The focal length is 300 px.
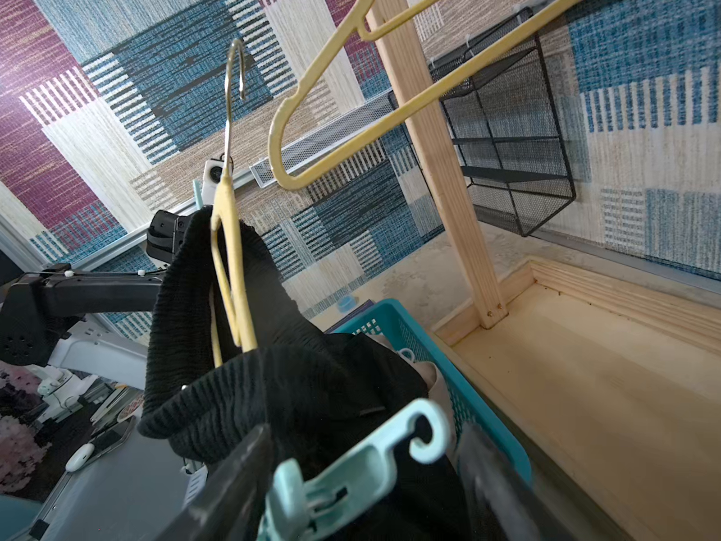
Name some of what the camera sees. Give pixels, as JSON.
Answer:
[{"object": "mint clothespin", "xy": [351, 469]}]

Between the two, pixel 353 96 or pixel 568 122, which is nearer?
pixel 568 122

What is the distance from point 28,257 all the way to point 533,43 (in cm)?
111.4

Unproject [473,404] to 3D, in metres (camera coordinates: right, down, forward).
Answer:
(0.116, 0.128, 0.309)

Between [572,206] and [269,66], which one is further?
[269,66]

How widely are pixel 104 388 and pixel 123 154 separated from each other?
92.0 centimetres

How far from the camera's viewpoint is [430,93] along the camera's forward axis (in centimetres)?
30.0

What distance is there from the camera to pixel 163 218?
481mm

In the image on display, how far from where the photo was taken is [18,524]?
106.7 cm

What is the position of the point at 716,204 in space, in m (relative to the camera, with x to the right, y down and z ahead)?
(0.459, -0.079, 0.379)

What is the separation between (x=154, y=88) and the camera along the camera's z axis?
69.1 cm

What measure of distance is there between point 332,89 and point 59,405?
1.43 metres

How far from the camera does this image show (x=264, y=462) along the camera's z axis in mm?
83

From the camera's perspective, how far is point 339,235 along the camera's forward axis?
0.91 meters

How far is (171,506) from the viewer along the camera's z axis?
558 mm

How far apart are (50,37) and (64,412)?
3.889 feet

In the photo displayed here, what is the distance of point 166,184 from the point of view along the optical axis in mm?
754

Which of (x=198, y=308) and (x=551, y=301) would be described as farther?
(x=551, y=301)
